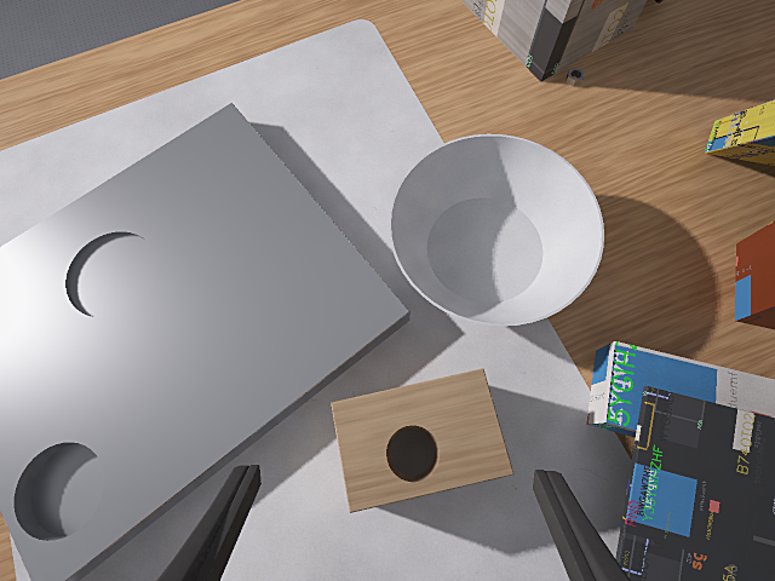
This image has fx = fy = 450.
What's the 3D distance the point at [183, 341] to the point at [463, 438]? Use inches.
5.8
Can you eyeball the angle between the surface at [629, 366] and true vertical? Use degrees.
90
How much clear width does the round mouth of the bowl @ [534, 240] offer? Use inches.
4.1
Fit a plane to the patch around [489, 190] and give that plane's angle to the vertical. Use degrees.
40
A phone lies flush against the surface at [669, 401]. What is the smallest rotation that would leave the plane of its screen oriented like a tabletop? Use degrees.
9
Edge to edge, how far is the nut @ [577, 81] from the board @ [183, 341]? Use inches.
7.2
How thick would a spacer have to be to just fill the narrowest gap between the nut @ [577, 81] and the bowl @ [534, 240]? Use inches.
3.6
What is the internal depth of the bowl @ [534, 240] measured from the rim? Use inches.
1.2
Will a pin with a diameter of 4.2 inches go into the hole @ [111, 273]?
No
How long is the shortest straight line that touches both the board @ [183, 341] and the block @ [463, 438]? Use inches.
0.6
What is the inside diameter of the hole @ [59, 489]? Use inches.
1.7
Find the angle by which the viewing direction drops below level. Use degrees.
71
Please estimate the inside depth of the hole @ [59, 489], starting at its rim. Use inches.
0.4
